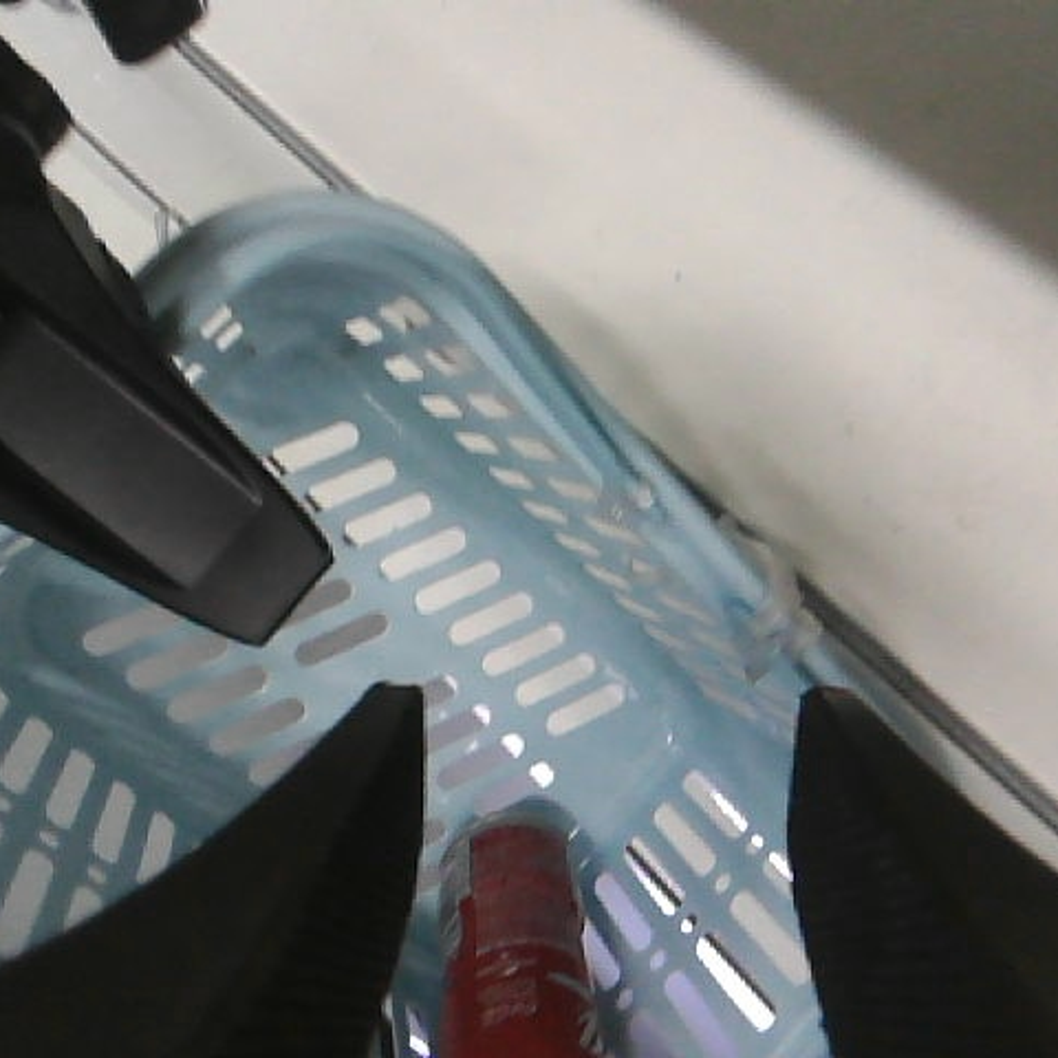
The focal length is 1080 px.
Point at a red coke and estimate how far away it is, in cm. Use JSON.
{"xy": [516, 935], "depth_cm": 33.4}
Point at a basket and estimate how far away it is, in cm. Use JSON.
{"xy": [461, 574], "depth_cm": 39.8}
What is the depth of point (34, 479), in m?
0.18
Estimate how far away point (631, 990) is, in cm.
38.5
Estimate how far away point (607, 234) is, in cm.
41.1
